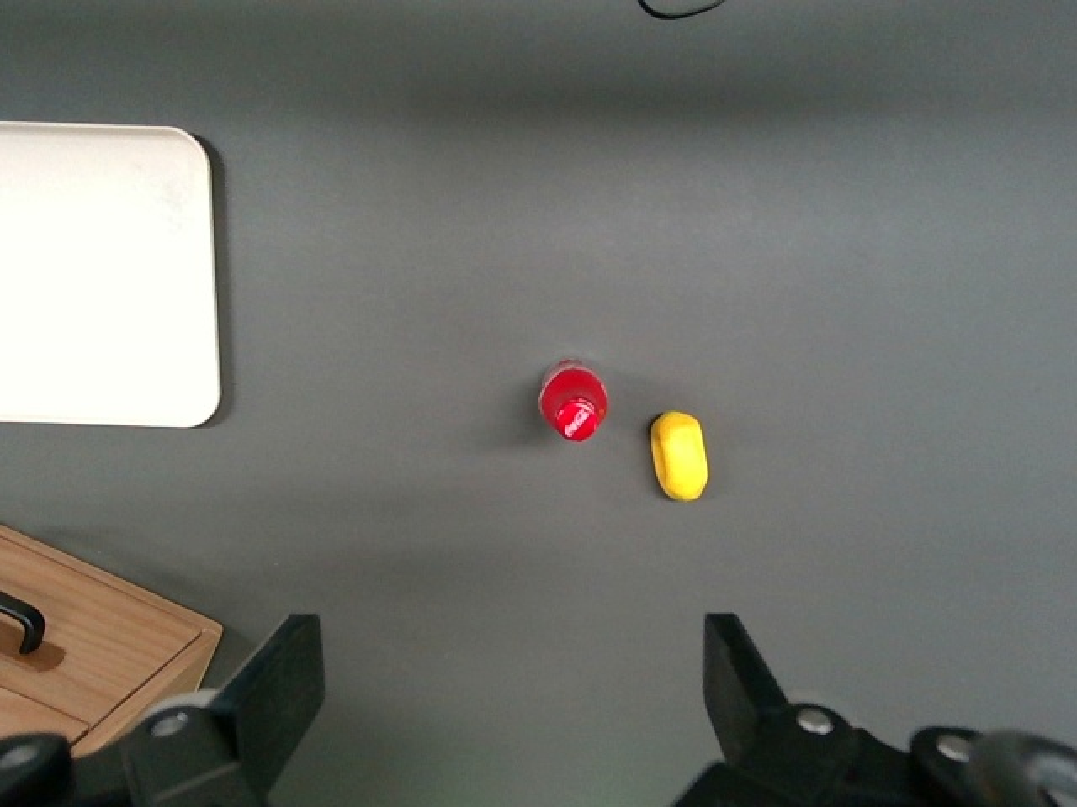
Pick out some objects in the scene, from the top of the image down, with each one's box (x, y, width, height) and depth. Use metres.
1. white tray: [0, 123, 220, 304]; 0.585 m
2. red bottle: [538, 360, 69, 82]; 0.426 m
3. yellow object: [651, 412, 57, 89]; 0.563 m
4. wooden drawer box: [0, 526, 222, 229]; 0.546 m

